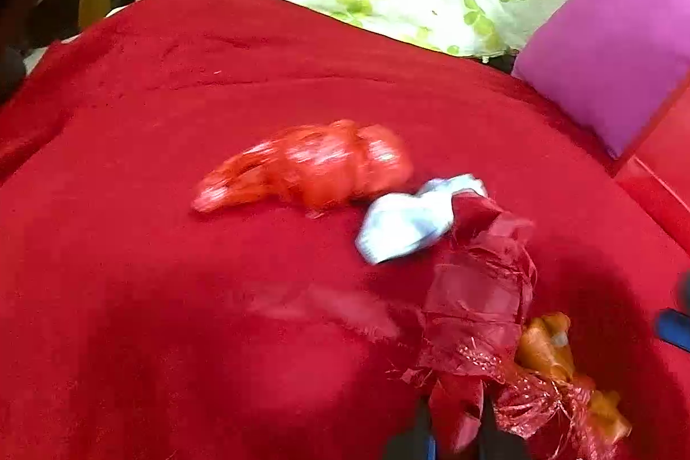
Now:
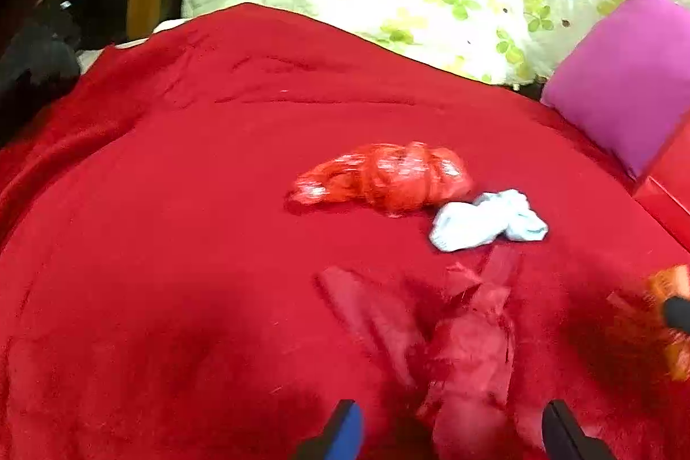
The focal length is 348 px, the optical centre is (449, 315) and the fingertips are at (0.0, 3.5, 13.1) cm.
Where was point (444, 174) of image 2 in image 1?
[372, 159]
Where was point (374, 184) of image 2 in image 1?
[287, 178]
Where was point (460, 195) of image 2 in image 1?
[398, 184]
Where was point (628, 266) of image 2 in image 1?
[604, 259]
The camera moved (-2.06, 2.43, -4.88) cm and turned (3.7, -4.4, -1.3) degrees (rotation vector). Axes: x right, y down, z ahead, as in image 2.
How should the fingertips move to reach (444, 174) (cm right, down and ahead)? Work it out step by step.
Match in image 1: (372, 159)
Lens distortion: too large to triangulate
Estimated depth ≈ 21.5 cm
Right of the camera ≈ -0.3 cm
Down from the camera ≈ -9.3 cm
From the fingertips = (right, down, depth) - fingertips = (-0.3, -9.3, 21.5) - (0.0, 3.5, 13.1) = (-0.3, -12.8, 8.4) cm
Between the fingers? no
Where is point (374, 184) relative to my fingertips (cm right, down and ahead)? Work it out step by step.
Match in image 1: (287, 178)
Lens distortion: too large to triangulate
Estimated depth ≈ 21.1 cm
Right of the camera ≈ -4.9 cm
Down from the camera ≈ -8.5 cm
From the fingertips = (right, down, depth) - fingertips = (-4.9, -8.5, 21.1) - (0.0, 3.5, 13.1) = (-4.9, -12.0, 8.0) cm
Between the fingers? no
